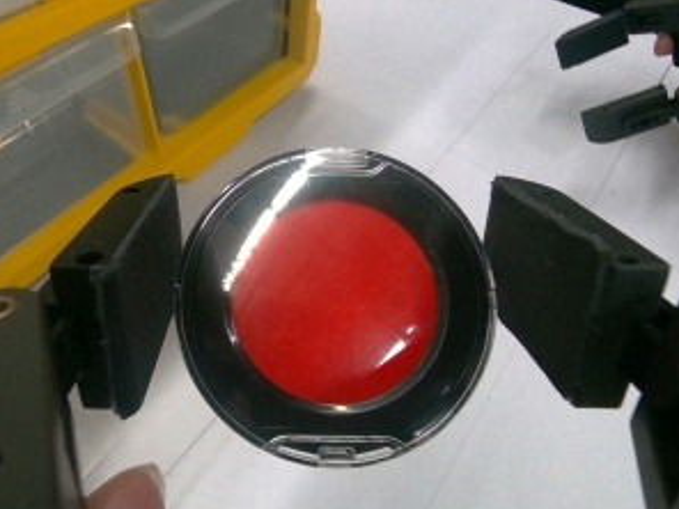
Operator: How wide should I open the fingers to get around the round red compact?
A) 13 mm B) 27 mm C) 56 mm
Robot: C
